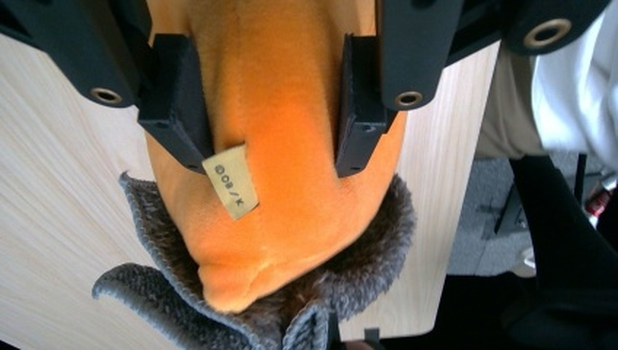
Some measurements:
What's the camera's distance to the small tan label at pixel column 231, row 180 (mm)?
85
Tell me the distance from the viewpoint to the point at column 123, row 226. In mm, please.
282
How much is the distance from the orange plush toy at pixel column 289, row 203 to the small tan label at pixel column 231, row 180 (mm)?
17
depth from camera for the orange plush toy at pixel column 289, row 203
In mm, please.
89
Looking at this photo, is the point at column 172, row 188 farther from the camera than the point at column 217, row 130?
yes
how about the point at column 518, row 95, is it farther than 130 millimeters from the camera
yes
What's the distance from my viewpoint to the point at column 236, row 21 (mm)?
78
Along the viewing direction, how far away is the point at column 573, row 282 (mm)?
346
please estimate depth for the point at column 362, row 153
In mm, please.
82
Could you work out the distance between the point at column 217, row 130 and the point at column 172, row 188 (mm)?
39
